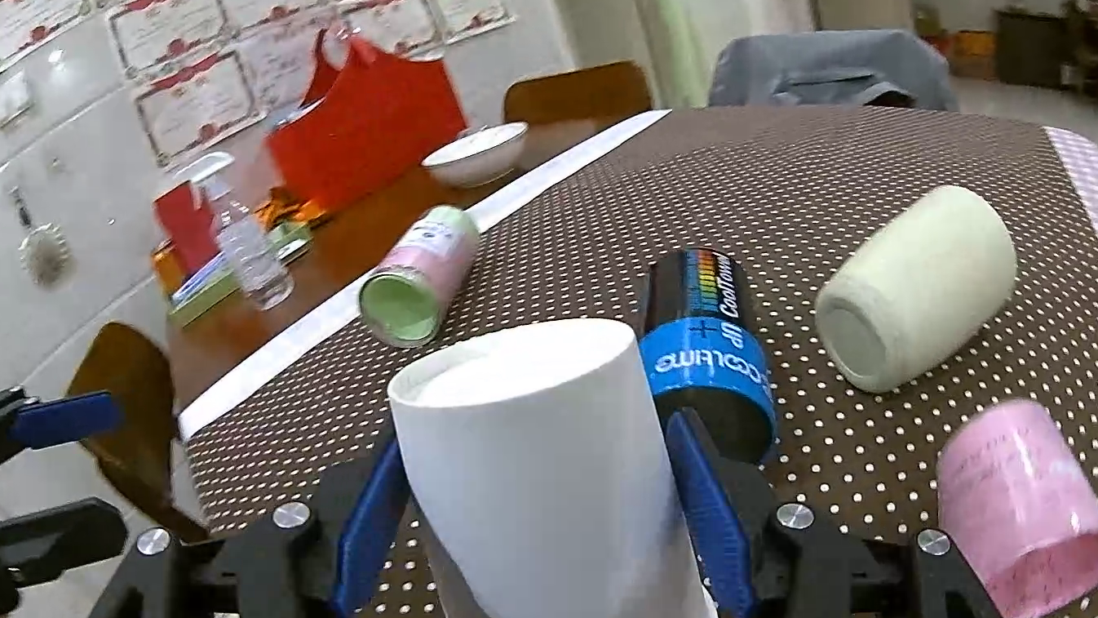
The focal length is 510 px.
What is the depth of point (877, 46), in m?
0.680
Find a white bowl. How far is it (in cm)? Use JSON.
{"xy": [475, 157], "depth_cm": 68.5}
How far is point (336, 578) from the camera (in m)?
0.062
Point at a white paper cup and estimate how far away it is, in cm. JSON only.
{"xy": [575, 603], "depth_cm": 7.7}
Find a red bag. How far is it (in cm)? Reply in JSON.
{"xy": [385, 109], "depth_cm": 94.9}
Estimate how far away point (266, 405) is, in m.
0.371
